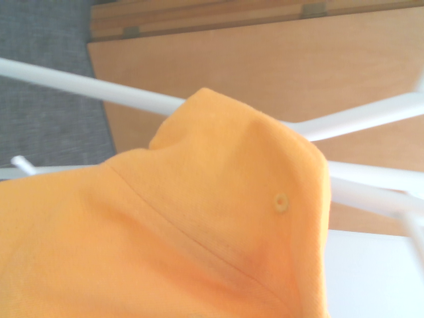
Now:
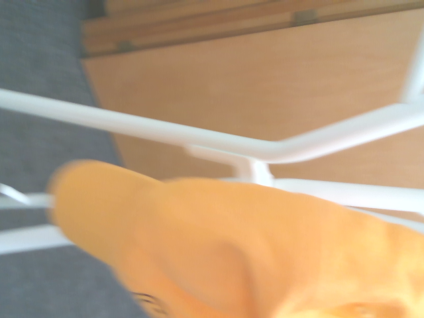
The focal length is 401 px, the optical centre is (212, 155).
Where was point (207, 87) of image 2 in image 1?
[213, 76]
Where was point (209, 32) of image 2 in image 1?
[217, 21]
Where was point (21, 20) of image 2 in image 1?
[31, 2]
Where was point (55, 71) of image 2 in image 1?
[63, 54]
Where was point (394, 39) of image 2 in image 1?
[401, 35]
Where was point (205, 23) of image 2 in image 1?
[213, 12]
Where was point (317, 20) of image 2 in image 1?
[326, 14]
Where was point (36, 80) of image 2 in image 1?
[44, 62]
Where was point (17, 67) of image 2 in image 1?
[26, 49]
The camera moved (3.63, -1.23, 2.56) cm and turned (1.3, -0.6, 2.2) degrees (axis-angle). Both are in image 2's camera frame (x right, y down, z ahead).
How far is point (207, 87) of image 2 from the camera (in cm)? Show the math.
Same point in image 1: (213, 76)
Lens distortion: small
Without the rotation = (213, 76) rotated by (-1.3, 0.6, -2.2) degrees = (214, 85)
Disparity in x = 214 − 207 = 7 px, too small to triangulate
Estimated depth ≈ 196.3 cm
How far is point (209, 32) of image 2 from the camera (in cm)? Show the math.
Same point in image 1: (217, 21)
Lens distortion: small
Without the rotation = (217, 21) rotated by (-1.3, 0.6, -2.2) degrees = (216, 31)
Disparity in x = 216 − 209 = 7 px, too small to triangulate
Estimated depth ≈ 190.6 cm
